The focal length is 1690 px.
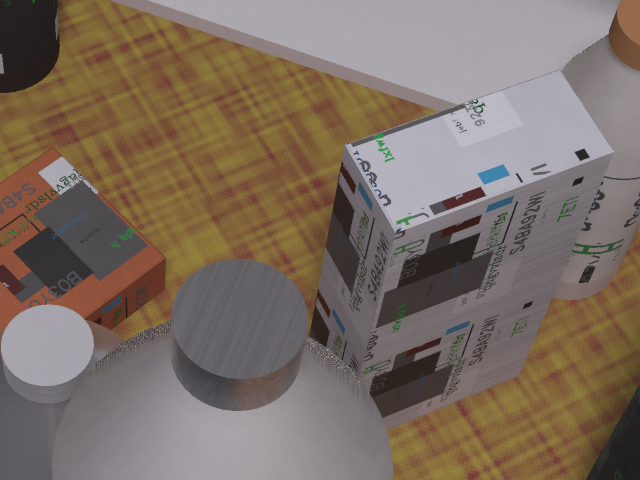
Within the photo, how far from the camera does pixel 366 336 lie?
61.5 centimetres

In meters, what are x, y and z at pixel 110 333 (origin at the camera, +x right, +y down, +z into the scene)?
(-0.074, 0.033, 0.602)

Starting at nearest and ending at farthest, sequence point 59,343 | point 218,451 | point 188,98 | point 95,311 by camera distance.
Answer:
point 218,451 → point 59,343 → point 95,311 → point 188,98

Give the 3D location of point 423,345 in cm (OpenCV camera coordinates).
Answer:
(3.9, 4.0, 64.3)

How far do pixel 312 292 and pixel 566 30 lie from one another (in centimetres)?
18.9

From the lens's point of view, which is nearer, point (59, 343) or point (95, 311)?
point (59, 343)

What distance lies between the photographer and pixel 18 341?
1.811ft

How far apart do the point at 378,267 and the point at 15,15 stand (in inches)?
9.39

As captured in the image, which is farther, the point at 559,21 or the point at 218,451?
the point at 559,21

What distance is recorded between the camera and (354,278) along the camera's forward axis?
60.6cm

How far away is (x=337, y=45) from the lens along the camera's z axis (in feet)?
2.603

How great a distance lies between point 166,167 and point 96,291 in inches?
3.53

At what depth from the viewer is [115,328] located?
0.716m

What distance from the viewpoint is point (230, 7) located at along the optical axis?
0.799 m

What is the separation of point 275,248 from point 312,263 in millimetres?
18

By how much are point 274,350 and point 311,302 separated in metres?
0.365

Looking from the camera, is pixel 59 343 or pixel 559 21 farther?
pixel 559 21

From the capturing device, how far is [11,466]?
1.865 ft

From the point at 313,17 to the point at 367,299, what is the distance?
0.238 metres

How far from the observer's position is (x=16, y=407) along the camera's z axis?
561mm

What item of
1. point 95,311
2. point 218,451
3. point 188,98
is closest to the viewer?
point 218,451

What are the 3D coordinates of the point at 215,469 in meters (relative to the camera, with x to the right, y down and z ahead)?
(-0.024, 0.053, 0.389)

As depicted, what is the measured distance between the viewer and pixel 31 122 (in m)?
0.766
